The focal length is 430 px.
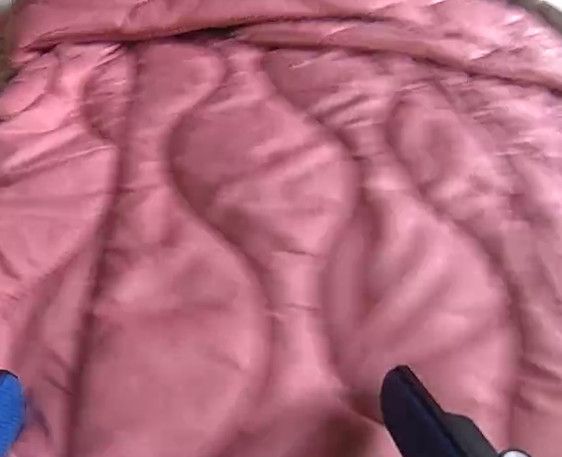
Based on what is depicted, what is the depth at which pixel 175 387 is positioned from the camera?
10.0cm

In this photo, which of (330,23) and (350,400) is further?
(330,23)

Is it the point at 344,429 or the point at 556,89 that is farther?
the point at 556,89

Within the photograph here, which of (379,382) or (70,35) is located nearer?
(379,382)

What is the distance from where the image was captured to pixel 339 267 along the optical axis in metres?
0.136

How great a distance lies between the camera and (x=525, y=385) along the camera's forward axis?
0.122 meters

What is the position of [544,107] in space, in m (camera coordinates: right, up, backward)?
(0.210, 0.094, -0.284)

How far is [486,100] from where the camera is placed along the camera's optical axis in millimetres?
261

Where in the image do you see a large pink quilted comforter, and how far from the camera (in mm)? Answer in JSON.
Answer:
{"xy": [275, 227], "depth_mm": 140}

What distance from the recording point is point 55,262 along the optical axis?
11.5 cm

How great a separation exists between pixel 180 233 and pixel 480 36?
303mm

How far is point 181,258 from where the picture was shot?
0.413 feet

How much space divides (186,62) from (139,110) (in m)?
0.047

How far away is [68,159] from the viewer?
142 mm

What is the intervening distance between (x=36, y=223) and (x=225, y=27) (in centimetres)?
15.9

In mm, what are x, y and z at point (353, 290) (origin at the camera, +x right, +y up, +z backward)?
(22, -19, -131)

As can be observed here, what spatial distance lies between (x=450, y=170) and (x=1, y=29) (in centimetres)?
32.4

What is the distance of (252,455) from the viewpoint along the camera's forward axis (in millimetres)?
93
